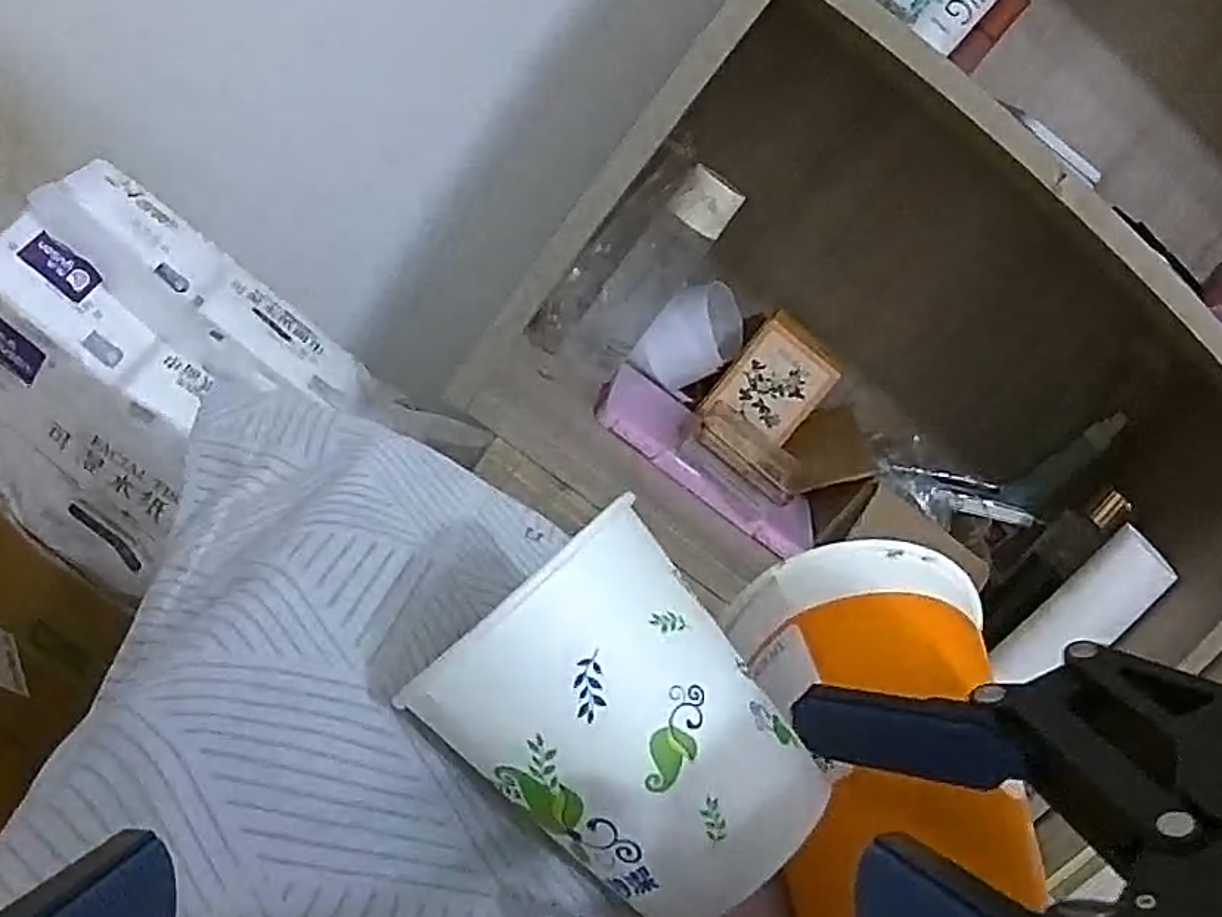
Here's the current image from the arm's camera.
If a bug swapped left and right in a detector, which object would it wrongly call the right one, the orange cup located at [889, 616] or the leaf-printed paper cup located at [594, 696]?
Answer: The leaf-printed paper cup
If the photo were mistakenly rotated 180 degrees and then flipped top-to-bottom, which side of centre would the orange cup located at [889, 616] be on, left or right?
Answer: Left
